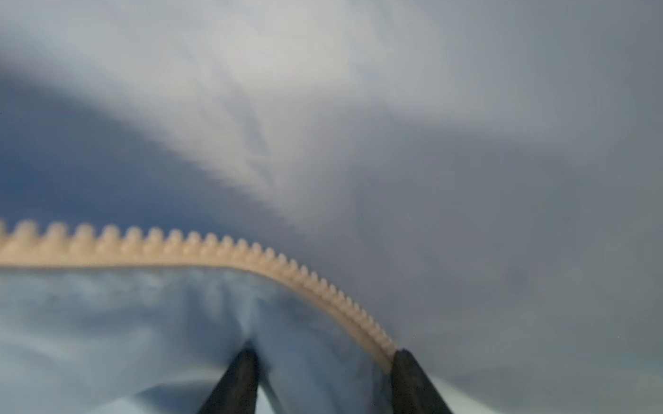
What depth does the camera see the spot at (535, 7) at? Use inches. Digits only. 3.5
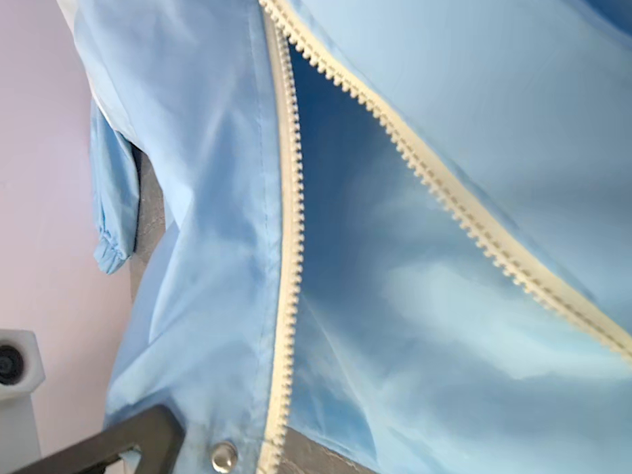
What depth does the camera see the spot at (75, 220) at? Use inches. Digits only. 22.8
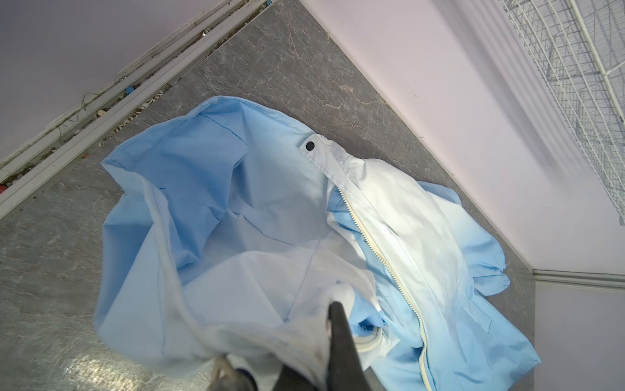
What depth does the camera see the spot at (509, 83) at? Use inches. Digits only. 17.0
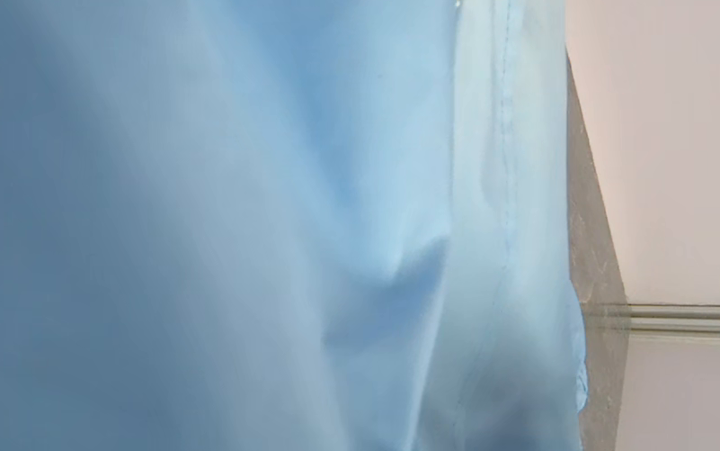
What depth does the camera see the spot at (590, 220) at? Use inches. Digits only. 25.3
